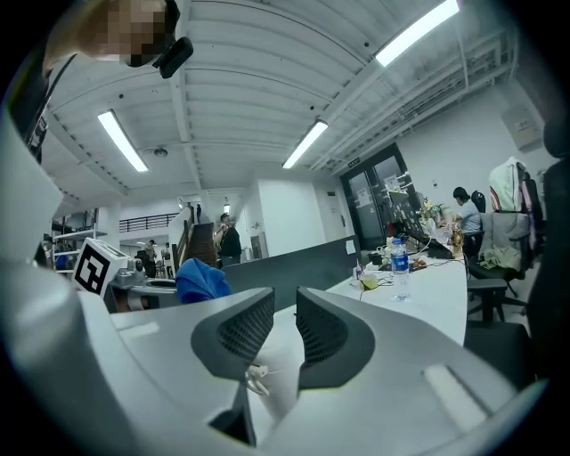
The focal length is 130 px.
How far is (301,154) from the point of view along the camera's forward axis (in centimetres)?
218.8

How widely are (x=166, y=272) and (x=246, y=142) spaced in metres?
5.195

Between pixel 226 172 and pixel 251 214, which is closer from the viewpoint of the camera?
pixel 226 172

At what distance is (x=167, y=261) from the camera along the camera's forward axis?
400.7 centimetres

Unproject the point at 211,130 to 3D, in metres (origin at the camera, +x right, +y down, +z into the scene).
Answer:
(-1.146, -1.456, 1.728)

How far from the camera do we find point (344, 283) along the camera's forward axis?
69.5 centimetres

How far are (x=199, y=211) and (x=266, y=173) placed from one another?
3525 mm

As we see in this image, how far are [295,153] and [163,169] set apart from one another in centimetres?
274.0

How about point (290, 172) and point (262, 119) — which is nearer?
point (262, 119)

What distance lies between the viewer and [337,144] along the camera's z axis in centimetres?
242.4

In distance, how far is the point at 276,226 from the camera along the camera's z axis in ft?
8.871

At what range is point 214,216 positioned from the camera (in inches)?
173.32

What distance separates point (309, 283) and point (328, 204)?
3107 mm

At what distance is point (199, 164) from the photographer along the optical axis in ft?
7.816

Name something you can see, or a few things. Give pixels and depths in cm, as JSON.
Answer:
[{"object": "cloth", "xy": [201, 278], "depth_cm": 16.3}]

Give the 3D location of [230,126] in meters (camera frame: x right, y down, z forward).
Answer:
(-0.842, -1.508, 1.753)

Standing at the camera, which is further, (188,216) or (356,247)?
(188,216)

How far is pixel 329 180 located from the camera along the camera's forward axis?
366.1 cm
